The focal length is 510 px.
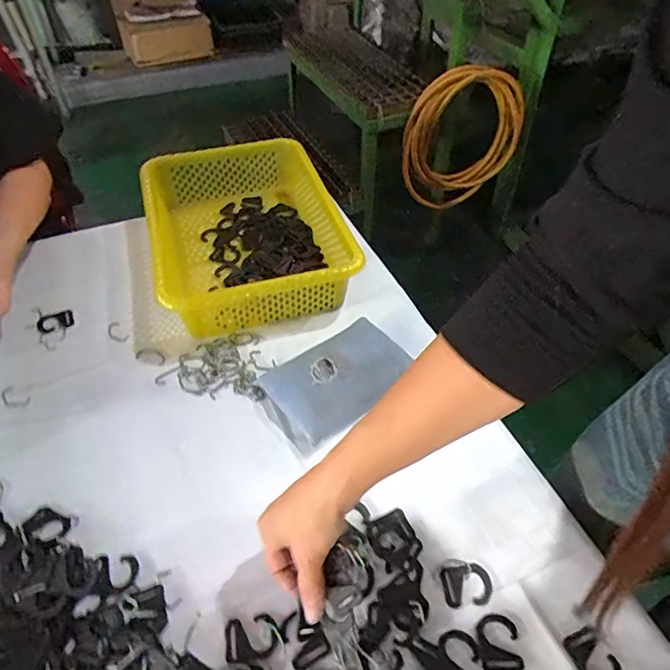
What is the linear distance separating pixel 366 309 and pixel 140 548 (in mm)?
390

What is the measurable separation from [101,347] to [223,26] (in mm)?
2333

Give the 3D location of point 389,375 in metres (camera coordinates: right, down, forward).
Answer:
(0.061, 0.046, 0.576)

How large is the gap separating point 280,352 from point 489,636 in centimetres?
37.4

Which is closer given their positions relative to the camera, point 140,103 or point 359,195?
point 359,195

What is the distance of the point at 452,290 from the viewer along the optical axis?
184.1cm

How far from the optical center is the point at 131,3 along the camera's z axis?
7.637 feet

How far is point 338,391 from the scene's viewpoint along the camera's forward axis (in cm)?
56.8

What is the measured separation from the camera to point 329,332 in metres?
0.670

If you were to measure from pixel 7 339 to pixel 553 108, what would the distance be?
153.6cm

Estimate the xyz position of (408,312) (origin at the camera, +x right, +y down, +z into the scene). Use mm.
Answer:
(98, -30, 686)

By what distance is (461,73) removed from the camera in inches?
52.62

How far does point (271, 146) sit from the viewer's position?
837 mm

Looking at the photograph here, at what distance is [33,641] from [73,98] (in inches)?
95.56

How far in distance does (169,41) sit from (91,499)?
234.3 centimetres

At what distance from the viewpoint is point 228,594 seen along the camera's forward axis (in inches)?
18.04

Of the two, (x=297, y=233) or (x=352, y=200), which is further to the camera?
(x=352, y=200)

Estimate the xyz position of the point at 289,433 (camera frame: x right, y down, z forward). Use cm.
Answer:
(-5.1, 10.9, 56.8)

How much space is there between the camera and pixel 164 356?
2.108 ft

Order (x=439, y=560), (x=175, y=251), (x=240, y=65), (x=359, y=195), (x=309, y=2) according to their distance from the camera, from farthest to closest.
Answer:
(x=240, y=65) → (x=309, y=2) → (x=359, y=195) → (x=175, y=251) → (x=439, y=560)

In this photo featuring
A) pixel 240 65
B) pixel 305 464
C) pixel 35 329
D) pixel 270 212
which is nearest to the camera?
pixel 305 464

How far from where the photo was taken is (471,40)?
4.293 feet

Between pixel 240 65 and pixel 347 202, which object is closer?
pixel 347 202
